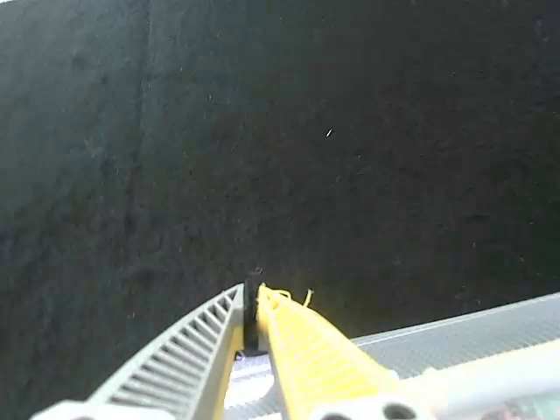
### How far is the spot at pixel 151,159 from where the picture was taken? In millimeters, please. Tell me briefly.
Looking through the camera, the spot at pixel 151,159 is about 223 mm away.

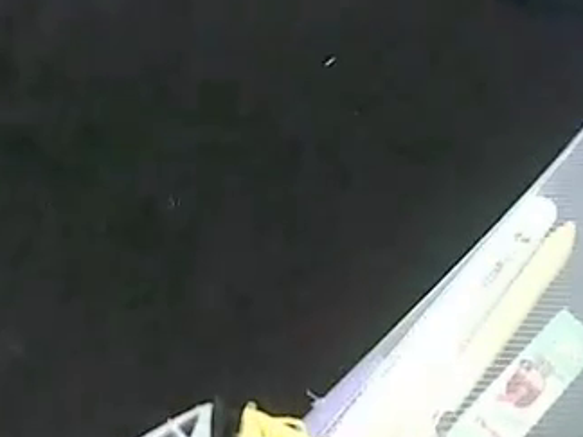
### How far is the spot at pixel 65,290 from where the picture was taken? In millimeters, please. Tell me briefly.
Looking through the camera, the spot at pixel 65,290 is about 240 mm away.

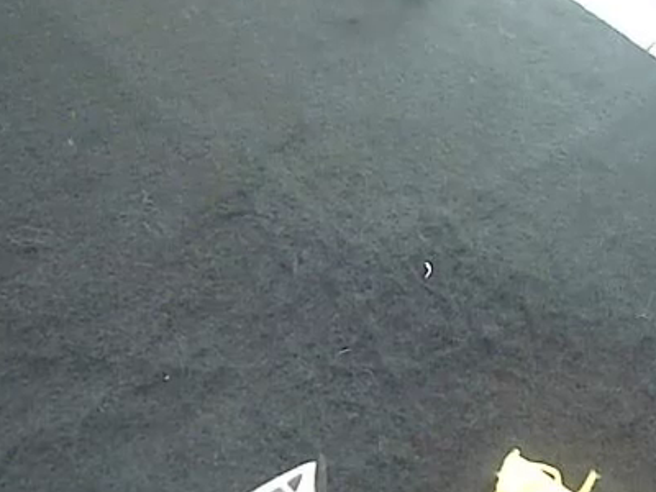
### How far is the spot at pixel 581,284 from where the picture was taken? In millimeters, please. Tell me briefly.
Looking through the camera, the spot at pixel 581,284 is about 271 mm away.

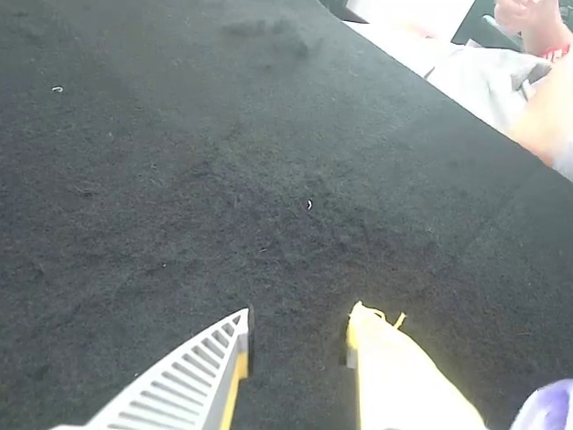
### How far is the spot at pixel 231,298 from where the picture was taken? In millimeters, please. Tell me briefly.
Looking through the camera, the spot at pixel 231,298 is about 211 mm away.

